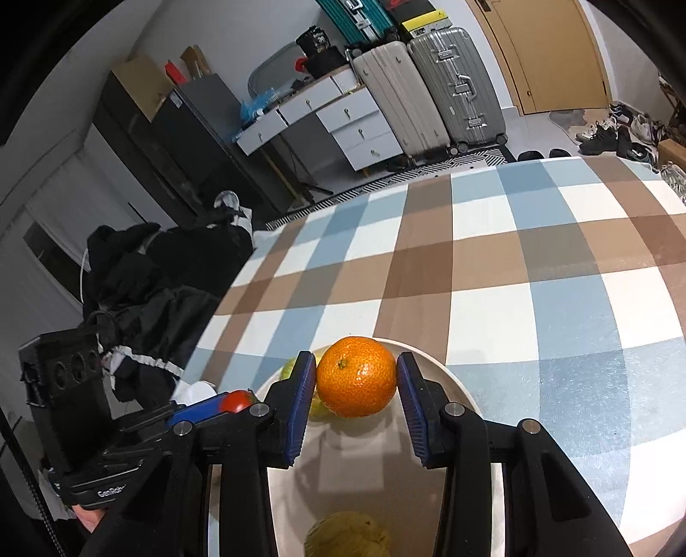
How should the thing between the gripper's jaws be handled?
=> Hold it gently but firmly around its sides so it doesn't get squashed or roll away.
Report the depth value at pixel 323,105. (Unit: centimeters)
=> Pixel 323,105 sits 132.9 cm from the camera.
Can you tell me whether the orange @ 355,377 or pixel 494,339 is closer to the camera?
=> Of the orange @ 355,377 and pixel 494,339, the shallower in depth is the orange @ 355,377.
distance camera pixel 157,231
(Unit: centimeters)
=> The picture puts pixel 157,231 at a depth of 70.8 cm.
I want to know how far pixel 197,396 is from the camera. (Unit: centimeters)
=> Pixel 197,396 lies at roughly 25.7 cm from the camera.
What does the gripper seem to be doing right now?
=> It seems to be picking up or putting down a piece of fruit at a plate.
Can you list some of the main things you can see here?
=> Fruit, a plate, a checked tablecloth, suitcases, a desk with drawers, shoes and a door.
